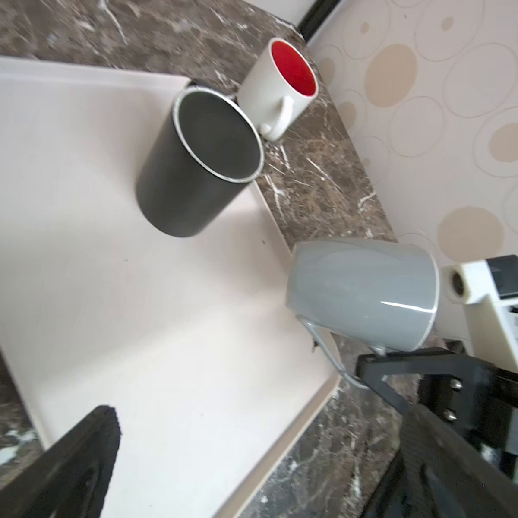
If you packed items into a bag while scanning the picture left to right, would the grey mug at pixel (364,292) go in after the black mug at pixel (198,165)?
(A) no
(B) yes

(B) yes

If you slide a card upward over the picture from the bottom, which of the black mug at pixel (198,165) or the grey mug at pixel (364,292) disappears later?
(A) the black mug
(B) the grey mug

(A) the black mug

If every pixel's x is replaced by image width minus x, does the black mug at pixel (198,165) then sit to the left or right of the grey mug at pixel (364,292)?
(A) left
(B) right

(B) right

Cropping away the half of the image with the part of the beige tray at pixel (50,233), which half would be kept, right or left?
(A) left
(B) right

(B) right

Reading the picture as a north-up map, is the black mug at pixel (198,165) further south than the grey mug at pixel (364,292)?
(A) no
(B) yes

(A) no

